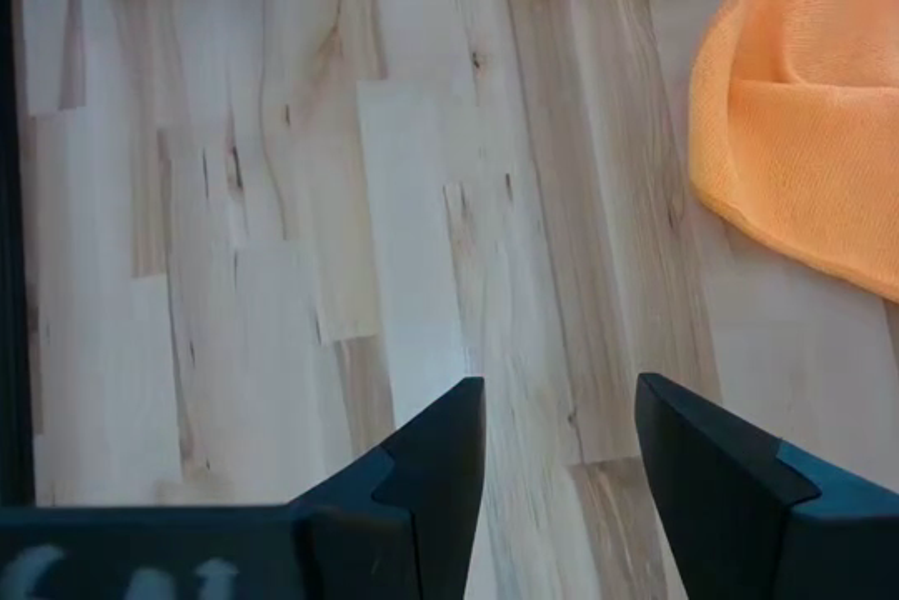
What's the fingertip-to-target distance if the target is the orange towel at 871,184 (cm)?
Approximately 24.4 cm.

